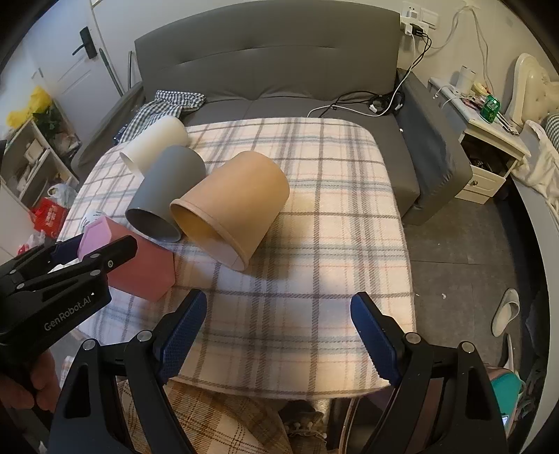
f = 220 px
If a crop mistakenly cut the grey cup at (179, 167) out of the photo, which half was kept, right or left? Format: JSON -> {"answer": "right"}
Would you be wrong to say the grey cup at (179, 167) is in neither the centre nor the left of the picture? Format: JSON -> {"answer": "yes"}
